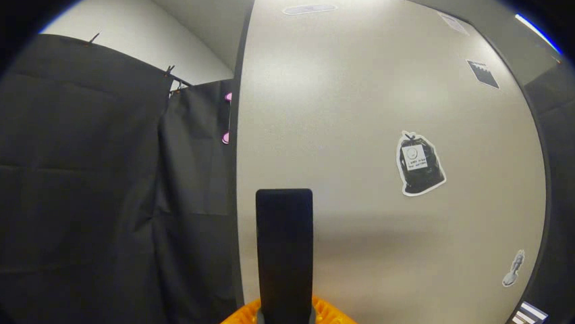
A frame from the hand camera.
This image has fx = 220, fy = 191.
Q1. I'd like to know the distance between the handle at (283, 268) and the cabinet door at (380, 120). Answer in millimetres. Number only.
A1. 143

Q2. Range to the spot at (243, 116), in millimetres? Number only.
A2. 178

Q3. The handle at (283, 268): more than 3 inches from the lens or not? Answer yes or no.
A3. Yes

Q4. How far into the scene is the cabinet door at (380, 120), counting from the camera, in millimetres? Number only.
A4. 164

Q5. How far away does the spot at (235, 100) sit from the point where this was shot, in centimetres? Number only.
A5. 18.2

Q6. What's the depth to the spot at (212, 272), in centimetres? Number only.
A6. 68.7

